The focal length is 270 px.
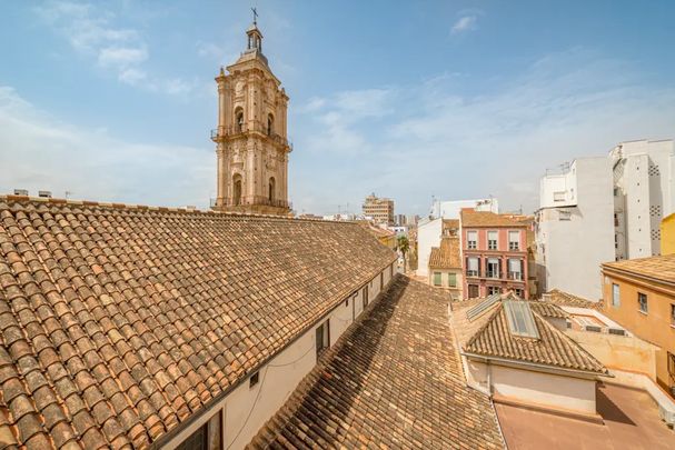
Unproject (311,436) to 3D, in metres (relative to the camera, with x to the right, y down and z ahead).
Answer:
(-0.56, 4.65, 6.02)

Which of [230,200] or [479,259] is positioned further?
[479,259]

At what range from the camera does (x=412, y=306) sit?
16.8 meters

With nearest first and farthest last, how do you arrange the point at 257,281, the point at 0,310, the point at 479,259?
the point at 0,310, the point at 257,281, the point at 479,259

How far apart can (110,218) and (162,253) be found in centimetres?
160

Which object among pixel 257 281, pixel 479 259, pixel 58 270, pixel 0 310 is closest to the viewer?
pixel 0 310

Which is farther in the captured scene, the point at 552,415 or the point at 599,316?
the point at 599,316

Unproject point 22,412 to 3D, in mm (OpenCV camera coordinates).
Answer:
(-3167, 1891, 2750)

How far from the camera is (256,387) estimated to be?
18.4 ft

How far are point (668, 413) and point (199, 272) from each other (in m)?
17.3

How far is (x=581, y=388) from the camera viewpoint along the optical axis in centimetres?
990

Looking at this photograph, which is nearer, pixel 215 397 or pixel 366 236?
pixel 215 397

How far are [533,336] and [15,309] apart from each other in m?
14.9

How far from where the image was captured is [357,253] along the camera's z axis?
51.2 feet

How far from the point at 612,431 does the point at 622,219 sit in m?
33.3

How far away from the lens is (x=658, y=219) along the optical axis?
98.9ft

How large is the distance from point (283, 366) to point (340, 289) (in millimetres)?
3871

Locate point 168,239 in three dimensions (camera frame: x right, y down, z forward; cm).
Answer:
(-435, 37, 704)

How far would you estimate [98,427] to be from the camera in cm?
302

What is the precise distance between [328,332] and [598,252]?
3624cm

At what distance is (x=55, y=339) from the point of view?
3.56 meters

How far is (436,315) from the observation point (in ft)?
54.3

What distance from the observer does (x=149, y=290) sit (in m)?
5.15
